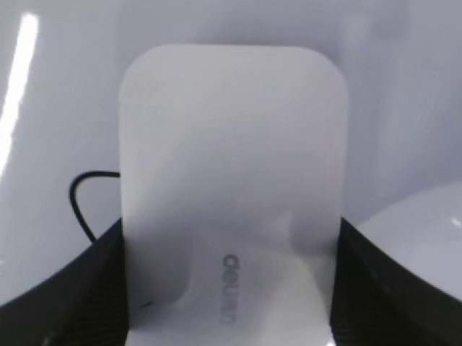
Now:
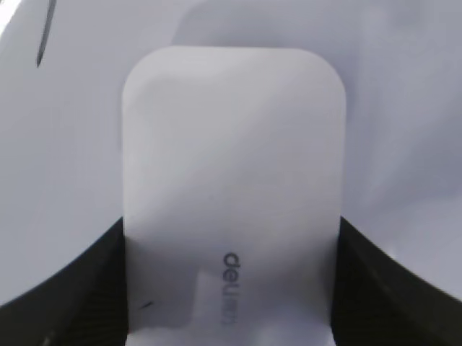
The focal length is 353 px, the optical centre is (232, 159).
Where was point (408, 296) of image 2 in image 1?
on the gripper
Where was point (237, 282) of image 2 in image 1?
moved
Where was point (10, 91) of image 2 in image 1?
out of view
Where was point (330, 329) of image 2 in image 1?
moved
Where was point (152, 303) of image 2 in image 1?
moved
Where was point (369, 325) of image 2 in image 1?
on the gripper
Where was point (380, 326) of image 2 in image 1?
on the gripper
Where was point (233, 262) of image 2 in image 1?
moved
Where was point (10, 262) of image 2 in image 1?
out of view
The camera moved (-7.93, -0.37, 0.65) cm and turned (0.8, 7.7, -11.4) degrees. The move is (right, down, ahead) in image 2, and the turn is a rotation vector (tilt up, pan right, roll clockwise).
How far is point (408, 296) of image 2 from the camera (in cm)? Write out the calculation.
Match in image 1: it moves with the camera, so can't triangulate
Estimated depth ≈ 7.2 cm
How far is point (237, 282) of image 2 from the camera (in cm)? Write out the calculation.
Match in image 1: it moved, so can't triangulate
Estimated depth ≈ 10.9 cm
